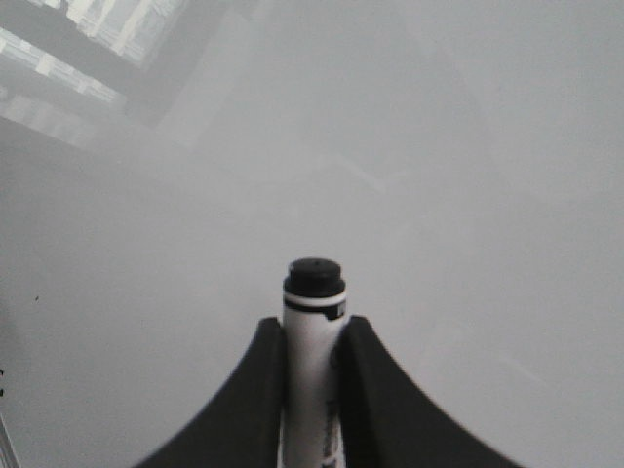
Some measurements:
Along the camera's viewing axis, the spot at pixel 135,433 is 21.2 cm out.
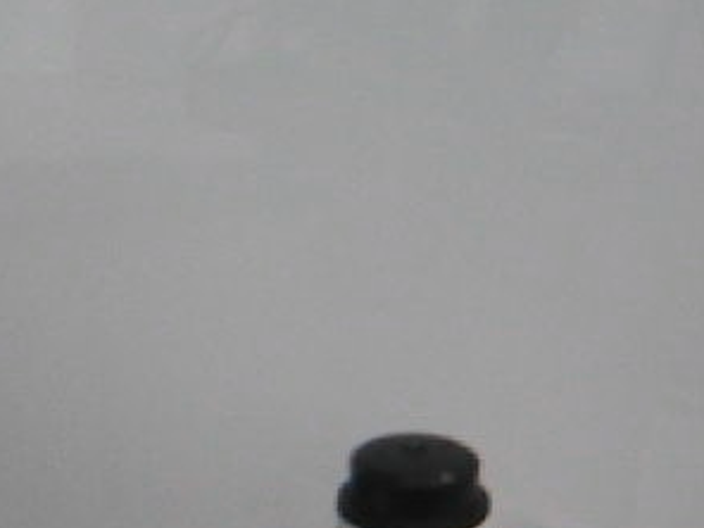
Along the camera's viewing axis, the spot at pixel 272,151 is 17.2 cm out.
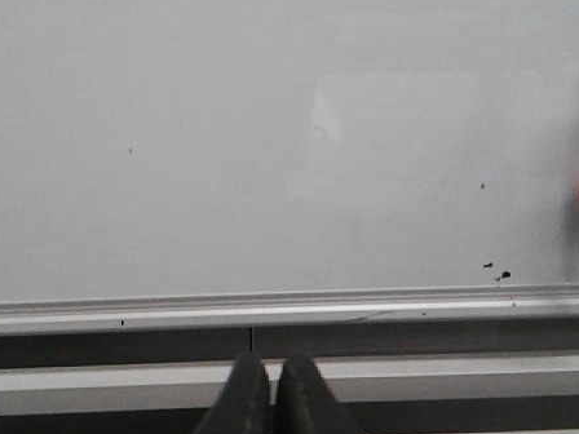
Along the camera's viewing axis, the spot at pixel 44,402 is 35.1 cm out.
